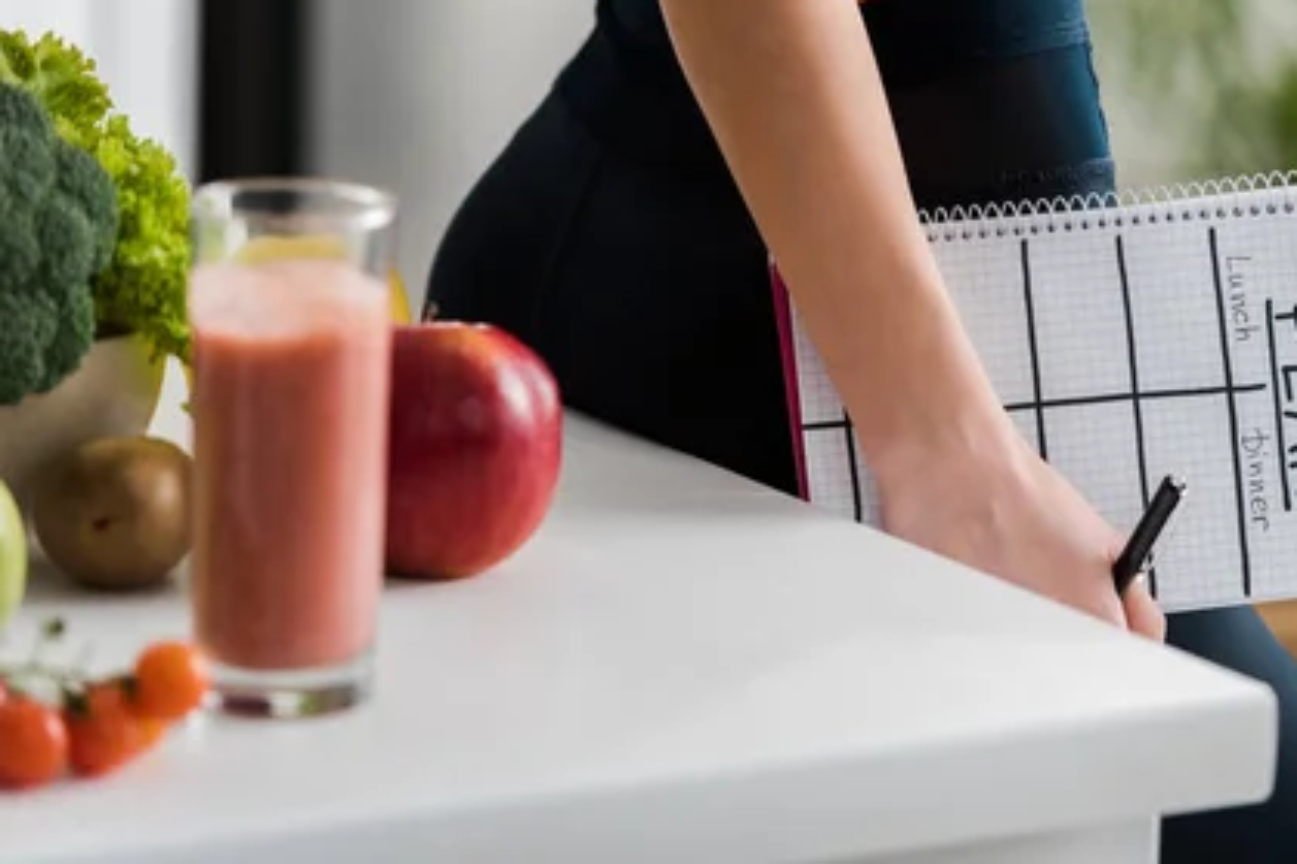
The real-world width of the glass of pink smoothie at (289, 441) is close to 0.05 metres.
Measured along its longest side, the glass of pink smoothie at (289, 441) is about 0.15 metres.
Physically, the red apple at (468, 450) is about 0.08 metres in length.
